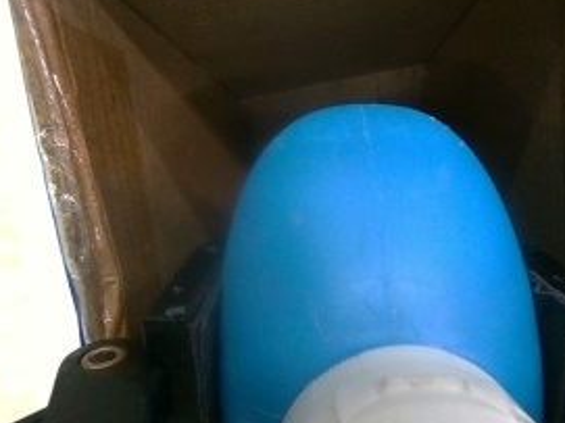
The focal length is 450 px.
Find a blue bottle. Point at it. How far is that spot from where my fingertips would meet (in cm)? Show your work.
Where the fingertips would meet: pixel (359, 270), depth ≈ 11.4 cm
Blue bottle: pixel (374, 263), depth ≈ 6.9 cm
Forward = object depth - fingertip depth = 6.9 - 11.4 = -4.5 cm
Right of the fingertips ≈ -0.2 cm
Down from the fingertips ≈ -0.4 cm
Total distance = sqrt(forward^2 + right^2 + down^2) = sqrt((-4.5)^2 + (-0.2)^2 + (-0.4)^2) = 4.5 cm
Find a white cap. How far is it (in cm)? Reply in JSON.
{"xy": [405, 421], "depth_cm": 4.8}
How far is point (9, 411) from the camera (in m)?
0.273
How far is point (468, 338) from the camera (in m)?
0.067
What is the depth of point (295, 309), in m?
0.069
